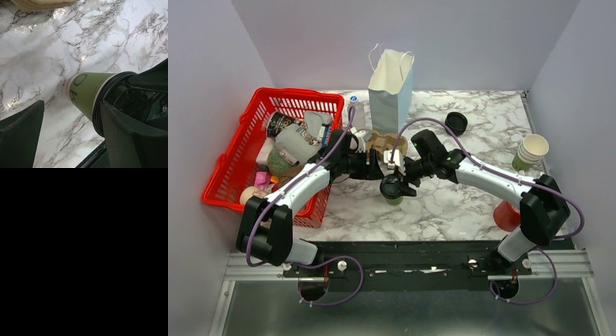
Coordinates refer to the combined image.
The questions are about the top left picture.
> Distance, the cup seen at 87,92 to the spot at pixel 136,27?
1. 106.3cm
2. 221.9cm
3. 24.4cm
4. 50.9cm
3. 24.4cm
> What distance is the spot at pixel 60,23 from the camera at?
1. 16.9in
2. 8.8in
2. 8.8in
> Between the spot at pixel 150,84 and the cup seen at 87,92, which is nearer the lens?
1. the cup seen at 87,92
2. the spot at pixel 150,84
2. the spot at pixel 150,84
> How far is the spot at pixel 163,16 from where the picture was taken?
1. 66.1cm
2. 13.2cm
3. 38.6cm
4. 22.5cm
3. 38.6cm
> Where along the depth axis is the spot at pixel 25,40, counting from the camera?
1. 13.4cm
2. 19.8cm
2. 19.8cm
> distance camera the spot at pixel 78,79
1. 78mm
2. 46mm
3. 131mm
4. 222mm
4. 222mm
